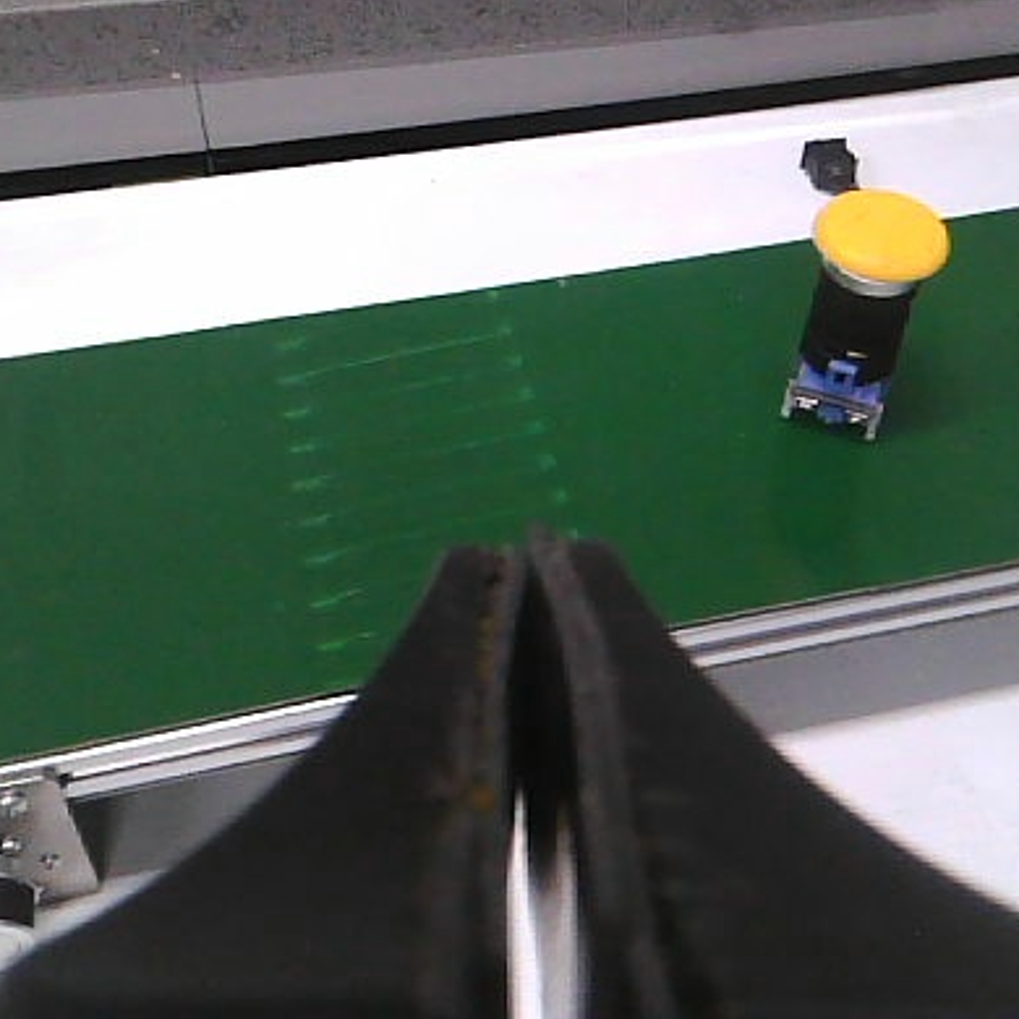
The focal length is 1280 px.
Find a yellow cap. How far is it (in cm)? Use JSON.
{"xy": [884, 236], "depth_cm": 36.4}
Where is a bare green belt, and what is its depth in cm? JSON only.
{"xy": [6, 560], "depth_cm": 37.1}
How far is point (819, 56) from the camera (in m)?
0.65
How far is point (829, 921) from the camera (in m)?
0.06
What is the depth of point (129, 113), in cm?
58.9
